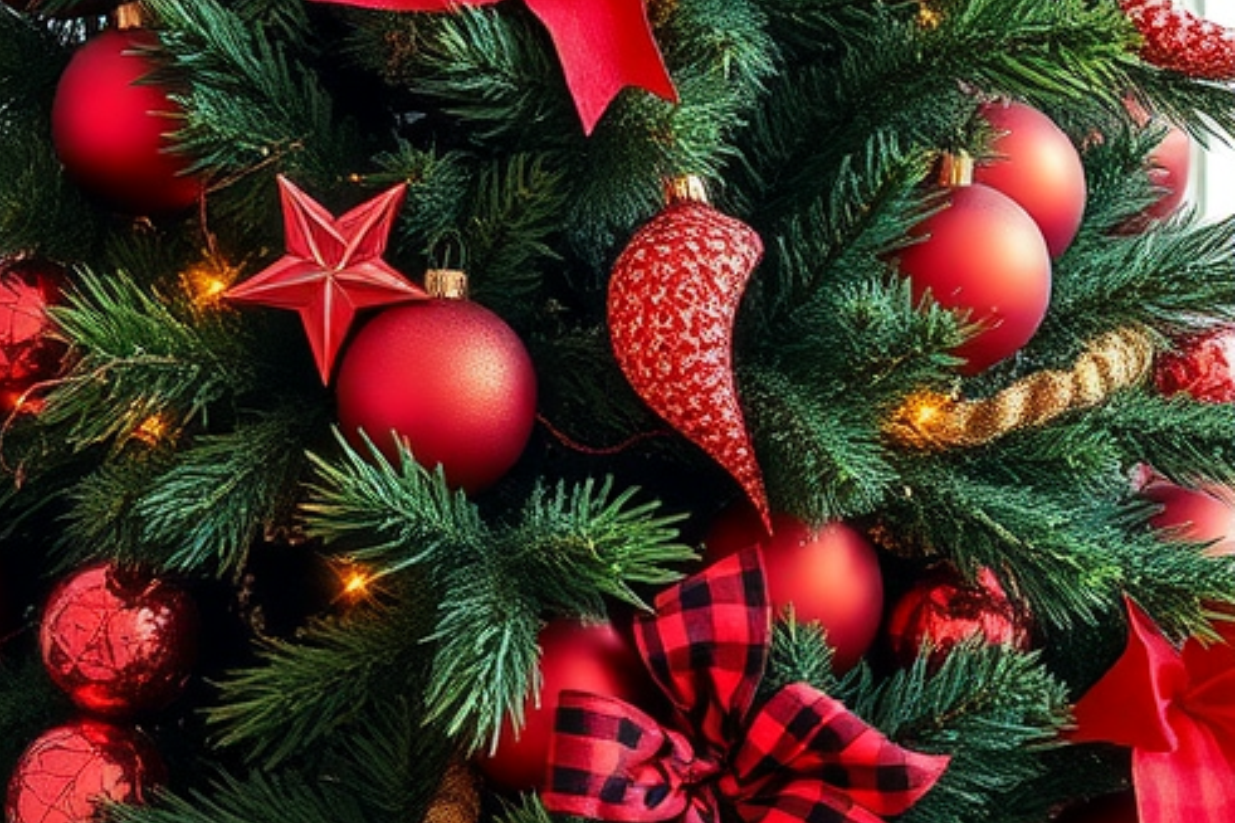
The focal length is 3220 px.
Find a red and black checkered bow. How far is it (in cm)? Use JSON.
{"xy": [725, 814], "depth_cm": 124.2}
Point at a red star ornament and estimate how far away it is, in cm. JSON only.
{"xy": [330, 268], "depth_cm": 123.0}
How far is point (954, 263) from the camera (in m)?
1.273
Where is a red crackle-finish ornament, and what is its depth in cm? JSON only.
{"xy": [690, 325], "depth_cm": 120.5}
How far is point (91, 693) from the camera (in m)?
1.311
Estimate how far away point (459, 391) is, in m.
1.219
